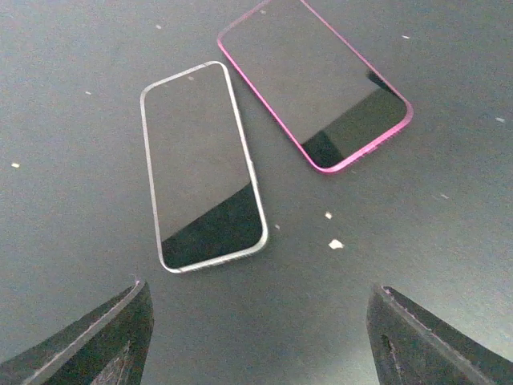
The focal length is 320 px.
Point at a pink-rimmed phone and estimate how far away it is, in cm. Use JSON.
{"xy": [330, 100], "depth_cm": 20.7}
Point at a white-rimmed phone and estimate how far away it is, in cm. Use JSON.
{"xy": [211, 224], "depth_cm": 20.2}
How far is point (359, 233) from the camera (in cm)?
18.2
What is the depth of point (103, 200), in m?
0.232
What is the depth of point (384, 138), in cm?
19.1
